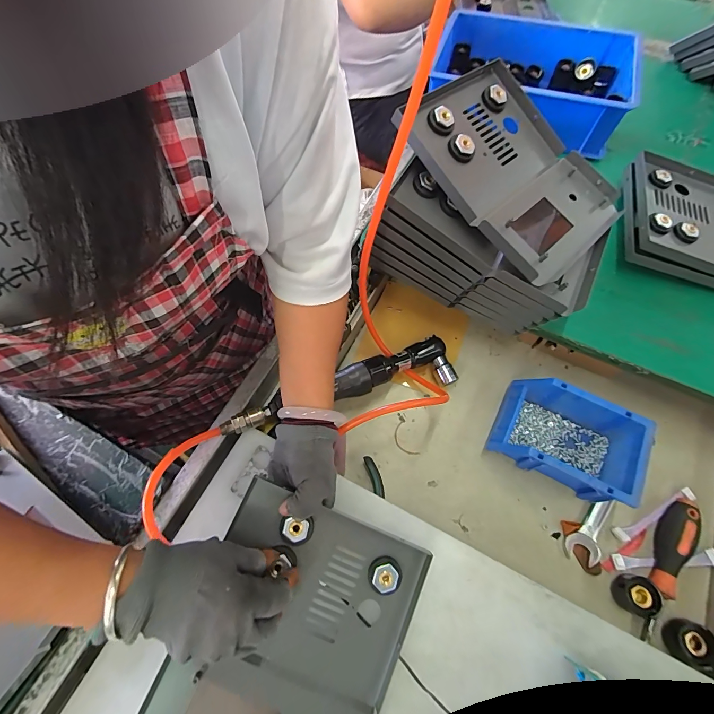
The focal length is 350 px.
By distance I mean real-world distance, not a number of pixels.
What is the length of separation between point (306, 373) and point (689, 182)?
23.36 inches

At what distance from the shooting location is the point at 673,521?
41.0 centimetres

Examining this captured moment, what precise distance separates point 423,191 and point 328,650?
453 mm

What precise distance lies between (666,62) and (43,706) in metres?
1.25

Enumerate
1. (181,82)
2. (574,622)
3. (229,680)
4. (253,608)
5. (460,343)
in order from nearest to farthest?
1. (181,82)
2. (253,608)
3. (229,680)
4. (574,622)
5. (460,343)

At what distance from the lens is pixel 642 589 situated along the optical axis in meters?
0.38

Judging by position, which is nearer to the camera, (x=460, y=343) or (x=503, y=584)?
(x=503, y=584)

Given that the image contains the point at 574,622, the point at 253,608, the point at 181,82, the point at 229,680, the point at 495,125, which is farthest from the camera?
the point at 495,125

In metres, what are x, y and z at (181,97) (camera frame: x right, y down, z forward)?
(-0.083, -0.123, 0.168)

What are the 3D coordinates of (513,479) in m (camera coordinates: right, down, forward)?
(0.201, 0.158, 0.454)

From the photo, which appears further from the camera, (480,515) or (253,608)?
(480,515)

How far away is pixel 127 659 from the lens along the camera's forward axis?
0.33 meters

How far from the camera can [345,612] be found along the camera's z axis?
1.064 ft

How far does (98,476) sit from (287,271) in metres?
0.31

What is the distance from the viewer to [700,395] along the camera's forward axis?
411 millimetres

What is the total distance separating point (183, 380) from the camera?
0.38m

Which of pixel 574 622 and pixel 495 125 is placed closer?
pixel 574 622

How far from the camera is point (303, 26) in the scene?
0.585 feet

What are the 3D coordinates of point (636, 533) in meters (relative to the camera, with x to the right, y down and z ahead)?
(0.333, 0.210, 0.421)

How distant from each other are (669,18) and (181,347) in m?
1.18

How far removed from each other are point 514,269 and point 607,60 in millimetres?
505

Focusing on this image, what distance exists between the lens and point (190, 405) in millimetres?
497

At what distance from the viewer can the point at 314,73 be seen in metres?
0.20
